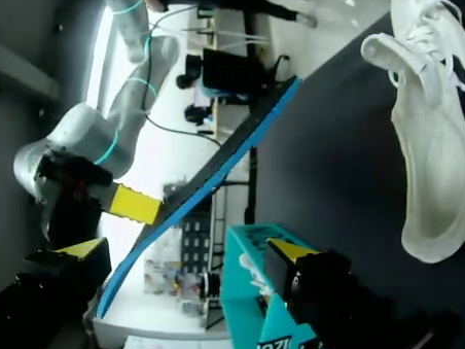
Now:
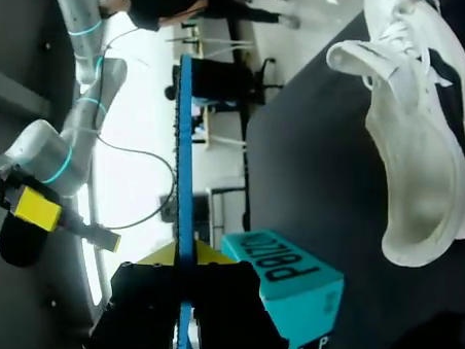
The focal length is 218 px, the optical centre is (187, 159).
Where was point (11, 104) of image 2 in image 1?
[21, 83]
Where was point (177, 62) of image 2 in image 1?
[191, 51]
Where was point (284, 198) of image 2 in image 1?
[293, 193]
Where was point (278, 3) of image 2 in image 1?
[296, 1]
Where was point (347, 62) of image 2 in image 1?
[379, 55]
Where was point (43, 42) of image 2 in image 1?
[56, 24]
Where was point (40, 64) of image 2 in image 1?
[52, 45]
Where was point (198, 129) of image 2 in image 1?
[206, 120]
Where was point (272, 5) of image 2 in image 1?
[290, 2]
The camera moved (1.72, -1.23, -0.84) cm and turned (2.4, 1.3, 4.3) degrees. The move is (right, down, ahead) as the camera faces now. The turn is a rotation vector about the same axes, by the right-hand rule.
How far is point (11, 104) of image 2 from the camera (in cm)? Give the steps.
Same point in image 1: (21, 83)
Lens distortion: too large to triangulate
Estimated depth: about 187.0 cm
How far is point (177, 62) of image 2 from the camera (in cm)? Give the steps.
Same point in image 1: (191, 51)
Lens distortion: too large to triangulate
Estimated depth: about 327.6 cm
